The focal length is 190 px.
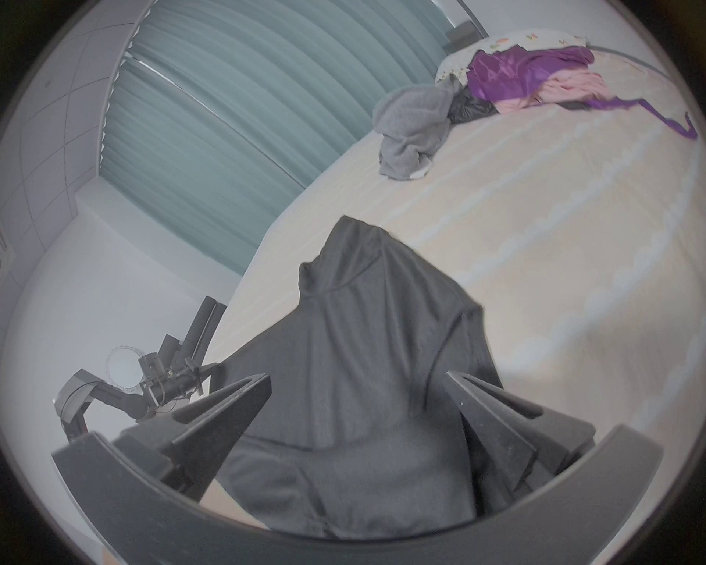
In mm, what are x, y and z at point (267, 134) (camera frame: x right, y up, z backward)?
(-660, 1149, -1172)

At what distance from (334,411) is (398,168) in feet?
1.126

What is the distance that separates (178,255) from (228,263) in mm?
657

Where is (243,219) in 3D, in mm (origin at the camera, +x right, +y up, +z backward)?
(-1159, 667, -1806)

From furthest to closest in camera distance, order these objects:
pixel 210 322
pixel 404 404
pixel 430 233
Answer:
pixel 210 322, pixel 430 233, pixel 404 404

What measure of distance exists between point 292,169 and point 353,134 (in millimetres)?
573

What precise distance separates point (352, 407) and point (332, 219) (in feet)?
1.291

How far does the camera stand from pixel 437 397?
11.0 cm

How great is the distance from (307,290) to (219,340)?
0.638m

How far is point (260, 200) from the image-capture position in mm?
1635

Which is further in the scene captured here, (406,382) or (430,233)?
(430,233)

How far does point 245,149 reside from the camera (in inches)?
49.16

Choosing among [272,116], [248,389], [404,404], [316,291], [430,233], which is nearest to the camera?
[248,389]

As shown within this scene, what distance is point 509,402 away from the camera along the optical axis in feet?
0.173

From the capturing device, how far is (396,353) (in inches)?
5.92

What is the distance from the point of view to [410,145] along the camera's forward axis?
0.258 metres

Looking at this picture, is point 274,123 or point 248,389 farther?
point 274,123

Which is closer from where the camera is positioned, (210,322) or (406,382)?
(406,382)

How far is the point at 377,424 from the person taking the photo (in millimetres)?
126

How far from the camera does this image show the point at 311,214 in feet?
2.029

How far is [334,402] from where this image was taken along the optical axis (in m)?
0.164

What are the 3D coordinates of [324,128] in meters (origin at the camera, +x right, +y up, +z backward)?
(-0.204, 1.140, -1.169)

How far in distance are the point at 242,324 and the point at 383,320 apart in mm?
508
